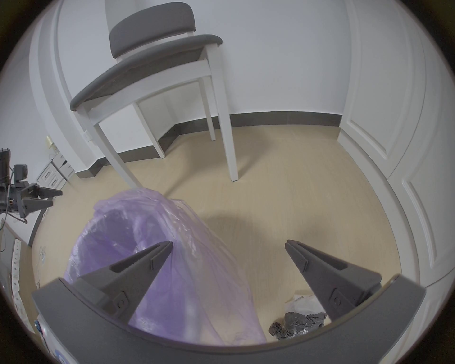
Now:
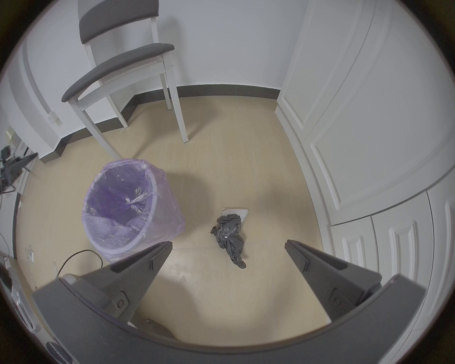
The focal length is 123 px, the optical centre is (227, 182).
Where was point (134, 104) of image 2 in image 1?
[174, 135]
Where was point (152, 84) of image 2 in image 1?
[195, 112]
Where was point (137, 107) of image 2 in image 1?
[177, 137]
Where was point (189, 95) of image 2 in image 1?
[237, 125]
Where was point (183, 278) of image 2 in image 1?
out of view
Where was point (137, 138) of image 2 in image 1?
[173, 170]
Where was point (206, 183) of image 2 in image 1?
[267, 248]
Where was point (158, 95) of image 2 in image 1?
[201, 125]
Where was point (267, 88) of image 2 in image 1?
[326, 113]
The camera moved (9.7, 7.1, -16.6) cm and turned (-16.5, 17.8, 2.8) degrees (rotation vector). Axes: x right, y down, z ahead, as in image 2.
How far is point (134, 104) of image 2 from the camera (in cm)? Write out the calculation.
Match in image 1: (174, 135)
Lens distortion: too large to triangulate
Depth by eye ≈ 70.8 cm
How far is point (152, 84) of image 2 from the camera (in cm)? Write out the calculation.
Match in image 1: (195, 112)
Lens distortion: too large to triangulate
Depth by eye ≈ 65.3 cm
